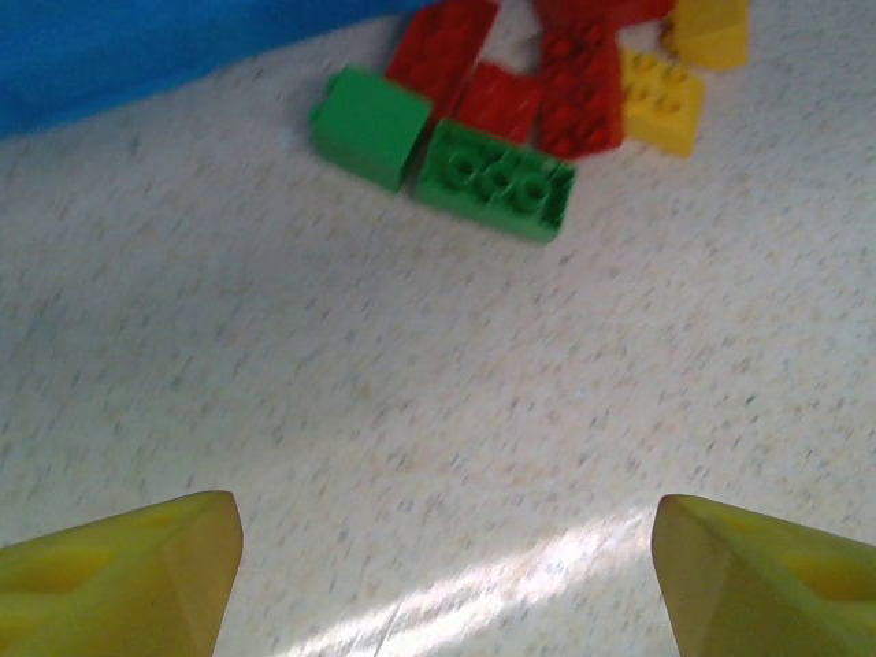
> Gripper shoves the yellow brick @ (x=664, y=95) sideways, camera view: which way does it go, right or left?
right
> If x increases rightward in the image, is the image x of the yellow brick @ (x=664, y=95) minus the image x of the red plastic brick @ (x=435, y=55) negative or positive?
positive
